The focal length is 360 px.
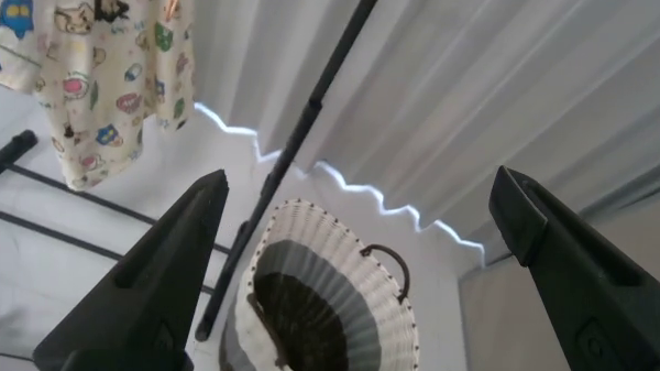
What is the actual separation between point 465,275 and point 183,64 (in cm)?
134.9

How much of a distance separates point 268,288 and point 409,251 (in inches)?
27.92

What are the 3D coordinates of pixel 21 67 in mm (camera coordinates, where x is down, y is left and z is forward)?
(-132, 345, 393)

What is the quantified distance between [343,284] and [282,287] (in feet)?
0.672

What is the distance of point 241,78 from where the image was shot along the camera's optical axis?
1.269 metres

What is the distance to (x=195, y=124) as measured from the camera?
4.549 ft

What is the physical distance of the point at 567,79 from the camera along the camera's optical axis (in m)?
1.087

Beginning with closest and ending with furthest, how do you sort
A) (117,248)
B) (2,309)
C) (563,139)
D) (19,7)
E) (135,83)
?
(19,7) → (135,83) → (2,309) → (117,248) → (563,139)

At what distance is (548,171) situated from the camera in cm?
133.9

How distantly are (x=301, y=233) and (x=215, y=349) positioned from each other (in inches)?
16.25

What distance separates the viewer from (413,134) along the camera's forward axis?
4.391ft

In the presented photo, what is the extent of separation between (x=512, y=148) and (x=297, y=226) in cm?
88.4

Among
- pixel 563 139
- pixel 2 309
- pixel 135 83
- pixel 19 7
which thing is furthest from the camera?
pixel 563 139

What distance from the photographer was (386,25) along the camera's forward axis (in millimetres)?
1044

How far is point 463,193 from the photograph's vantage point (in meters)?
1.484

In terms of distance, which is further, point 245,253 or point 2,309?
point 245,253

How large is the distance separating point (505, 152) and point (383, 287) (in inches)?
31.49

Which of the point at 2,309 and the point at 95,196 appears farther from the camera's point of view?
the point at 95,196

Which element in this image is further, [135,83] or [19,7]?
[135,83]

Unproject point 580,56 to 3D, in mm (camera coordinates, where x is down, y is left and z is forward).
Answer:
(-381, -741, 1032)

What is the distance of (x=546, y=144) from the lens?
126.6 cm

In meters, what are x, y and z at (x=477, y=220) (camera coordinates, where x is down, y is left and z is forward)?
(0.159, -0.670, 1.600)

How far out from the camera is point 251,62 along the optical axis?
1.216 m
